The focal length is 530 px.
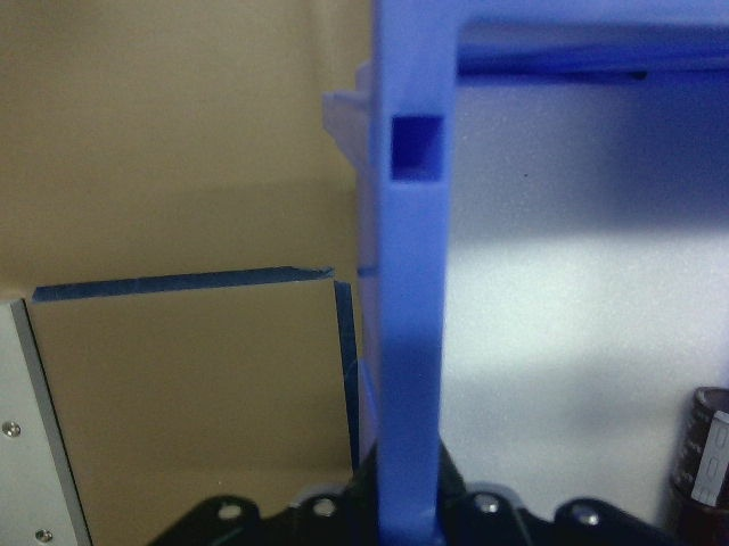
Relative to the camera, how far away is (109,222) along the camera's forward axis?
30.0 centimetres

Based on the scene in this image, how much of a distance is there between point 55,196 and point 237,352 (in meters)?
0.136

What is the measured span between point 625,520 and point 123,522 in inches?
14.01

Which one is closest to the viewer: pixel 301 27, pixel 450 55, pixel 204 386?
pixel 450 55

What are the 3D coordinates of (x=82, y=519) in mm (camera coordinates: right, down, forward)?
(-194, 168, 356)

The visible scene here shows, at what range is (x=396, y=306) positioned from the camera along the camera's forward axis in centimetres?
9.9

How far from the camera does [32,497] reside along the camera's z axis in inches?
13.50

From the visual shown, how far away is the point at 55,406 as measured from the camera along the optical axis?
331 millimetres

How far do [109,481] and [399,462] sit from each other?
0.313 meters

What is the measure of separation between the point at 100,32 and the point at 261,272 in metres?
0.152

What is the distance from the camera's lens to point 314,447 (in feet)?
1.143

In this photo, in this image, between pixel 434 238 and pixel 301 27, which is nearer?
pixel 434 238

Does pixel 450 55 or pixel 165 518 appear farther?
pixel 165 518

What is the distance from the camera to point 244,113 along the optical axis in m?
0.289

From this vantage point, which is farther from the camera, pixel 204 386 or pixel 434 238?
pixel 204 386

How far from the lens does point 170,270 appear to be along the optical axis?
0.310 meters

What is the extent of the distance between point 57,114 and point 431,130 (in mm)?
270

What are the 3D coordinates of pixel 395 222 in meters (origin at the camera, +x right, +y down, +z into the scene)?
(0.005, -0.009, 0.093)

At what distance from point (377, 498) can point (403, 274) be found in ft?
0.173

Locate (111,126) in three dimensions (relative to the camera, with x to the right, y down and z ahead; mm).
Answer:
(-141, -79, 286)

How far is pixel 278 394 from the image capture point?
33.6 centimetres

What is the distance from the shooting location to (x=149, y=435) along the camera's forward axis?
34.0cm

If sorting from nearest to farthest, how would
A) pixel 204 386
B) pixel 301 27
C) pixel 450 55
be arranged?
pixel 450 55 < pixel 301 27 < pixel 204 386
